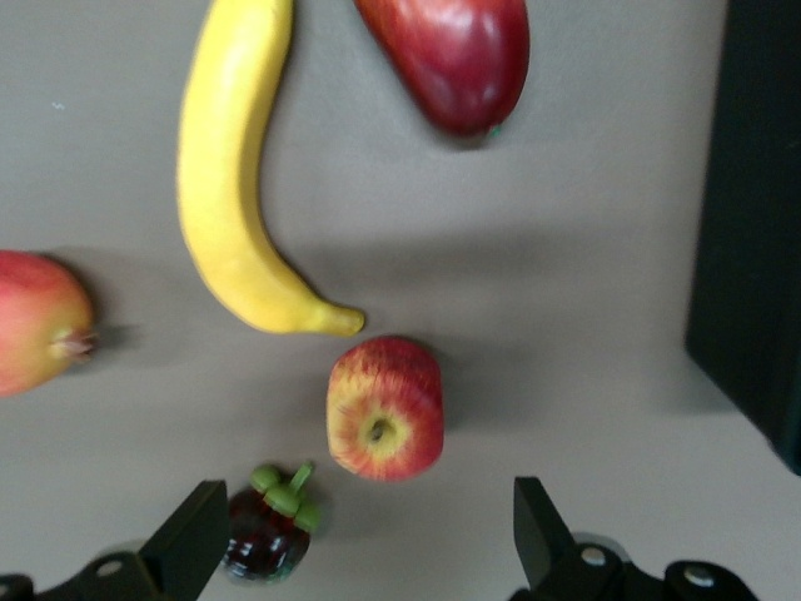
In the camera picture, the jaws need to travel toward the banana by going up.
The forward distance from the fingertips along the gripper's pointing direction to the banana is 6.7 centimeters.
The remaining forward travel before the fingers are even with the apple located at 384,426 is 8.5 centimeters.
The lateral correction needed for the banana is to the left.
